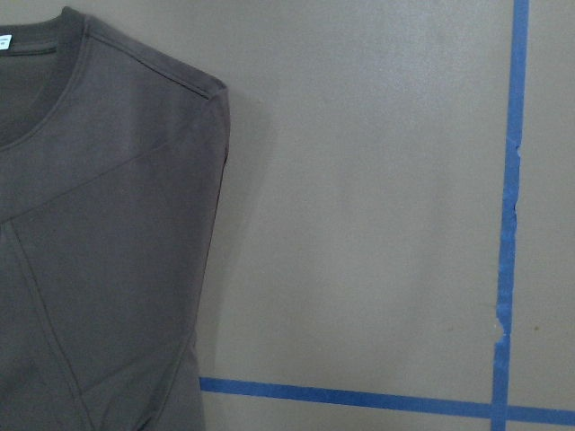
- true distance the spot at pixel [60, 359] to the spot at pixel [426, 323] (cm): 25.3
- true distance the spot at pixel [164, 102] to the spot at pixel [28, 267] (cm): 15.2
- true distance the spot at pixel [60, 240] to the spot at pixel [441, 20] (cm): 30.7
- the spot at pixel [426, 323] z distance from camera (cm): 27.6
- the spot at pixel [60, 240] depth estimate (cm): 29.6
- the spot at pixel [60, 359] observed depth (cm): 29.0
